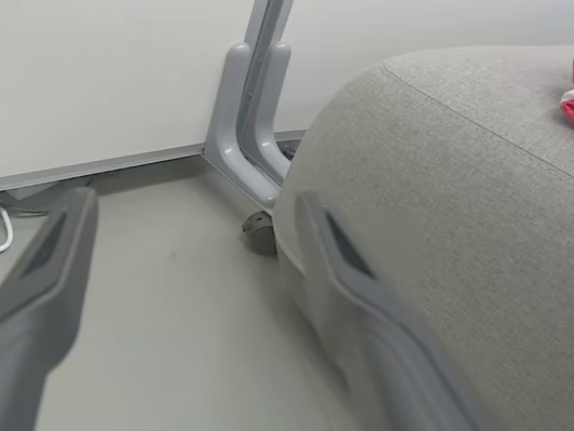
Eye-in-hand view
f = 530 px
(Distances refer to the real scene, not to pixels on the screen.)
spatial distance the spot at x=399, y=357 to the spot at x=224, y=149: 74.5 cm.
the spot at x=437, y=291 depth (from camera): 44.9 cm.
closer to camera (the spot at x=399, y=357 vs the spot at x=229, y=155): The spot at x=399, y=357.
